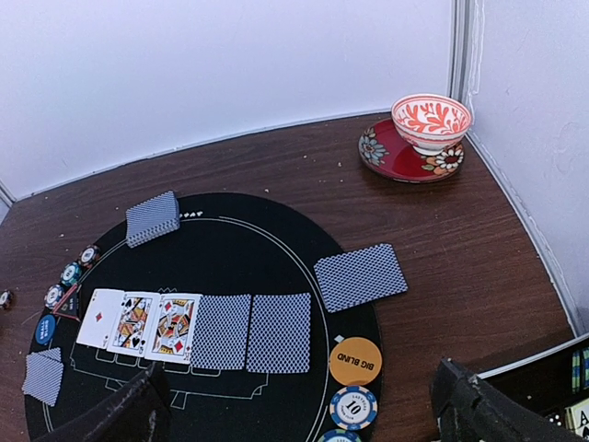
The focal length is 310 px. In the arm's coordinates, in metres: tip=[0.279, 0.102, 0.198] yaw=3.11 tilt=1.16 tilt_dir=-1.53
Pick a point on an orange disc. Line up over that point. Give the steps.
Orange disc: at (354, 359)
Spot straight below the gripper: (342, 424)
Offset right in the picture ≈ 0.015 m
Offset up in the picture ≈ 0.062 m
Picture right, in the arm's axes = (cos(yaw), sin(yaw)) = (cos(3.11), sin(3.11)) = (-1.000, 0.032)
Picture up, in the arm's axes = (-sin(yaw), cos(yaw)) = (-0.032, -1.000)
Move = offset right × picture right + offset up × picture up = 0.015 × (-1.000, 0.032) + 0.062 × (-0.032, -1.000) = (-0.017, -0.062) m
Goal = tip + move = (0.279, 0.102) + (-0.017, -0.062) = (0.262, 0.040) m
Length of the move = √((-0.017)² + (-0.062)²) = 0.064 m
Lined up before moving (within 0.02 m)? 0.064 ≥ 0.02, so no
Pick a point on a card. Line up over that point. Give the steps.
Card: at (172, 331)
Spot straight below the gripper: (342, 424)
Offset right in the picture ≈ -0.181 m
Offset up in the picture ≈ 0.100 m
Picture right, in the arm's axes = (cos(yaw), sin(yaw)) = (cos(3.11), sin(3.11)) = (-1.000, 0.032)
Picture up, in the arm's axes = (-sin(yaw), cos(yaw)) = (-0.032, -1.000)
Move = offset right × picture right + offset up × picture up = -0.181 × (-1.000, 0.032) + 0.100 × (-0.032, -1.000) = (0.178, -0.106) m
Goal = tip + move = (0.279, 0.102) + (0.178, -0.106) = (0.457, -0.004) m
Length of the move = √(0.178² + (-0.106)²) = 0.207 m
Lined up before moving (within 0.02 m)? 0.207 ≥ 0.02, so no
